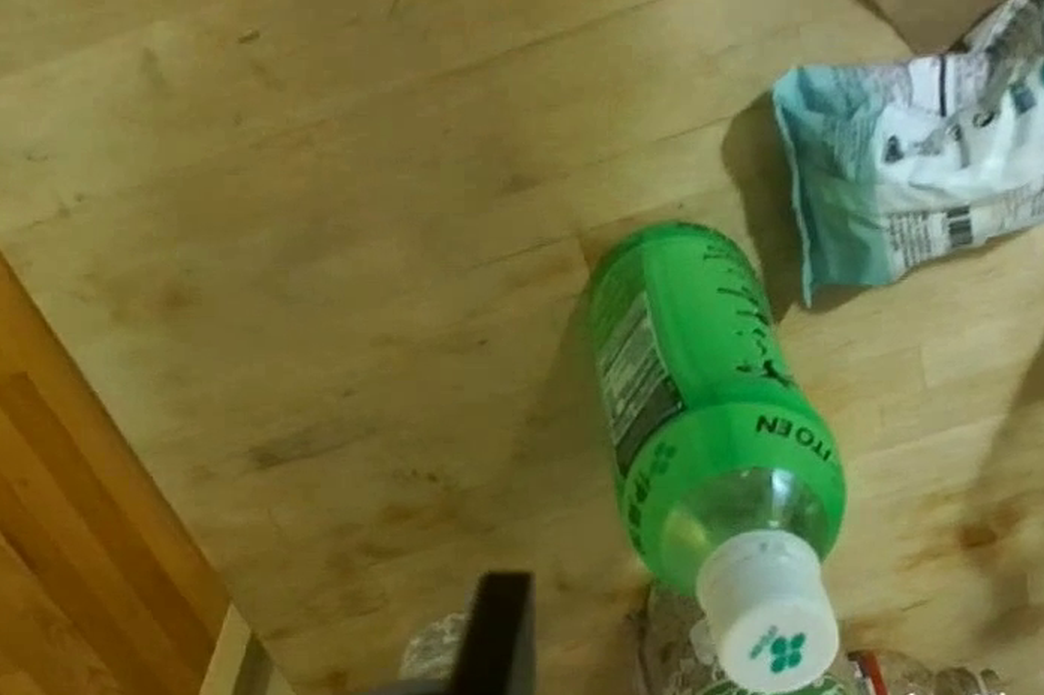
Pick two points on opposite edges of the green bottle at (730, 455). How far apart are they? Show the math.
True size ≈ 6.0 cm
Endpoints: (618, 493), (824, 424)
Size in pixels = √((824 - 618)² + (493 - 424)²) = 217 px
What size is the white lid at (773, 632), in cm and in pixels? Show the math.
True size ≈ 3.9 cm
Endpoints: (746, 534), (789, 690)
Size in pixels = √((789 - 746)² + (690 - 534)²) = 162 px
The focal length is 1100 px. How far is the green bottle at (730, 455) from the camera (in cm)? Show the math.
Distance = focal length · true size / size in pixels = 1100 · 6.0 / 217 = 30.4 cm
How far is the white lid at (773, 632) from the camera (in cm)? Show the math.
Distance = focal length · true size / size in pixels = 1100 · 3.9 / 162 = 26.5 cm
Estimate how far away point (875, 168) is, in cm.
36.1
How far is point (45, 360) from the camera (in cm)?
135.1
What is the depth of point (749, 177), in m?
0.415
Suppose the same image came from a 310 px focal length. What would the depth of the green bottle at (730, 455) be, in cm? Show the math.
Distance = focal length · true size / size in pixels = 310 · 6.0 / 217 = 8.6 cm
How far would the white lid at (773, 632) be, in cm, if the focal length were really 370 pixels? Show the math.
Distance = focal length · true size / size in pixels = 370 · 3.9 / 162 = 8.9 cm
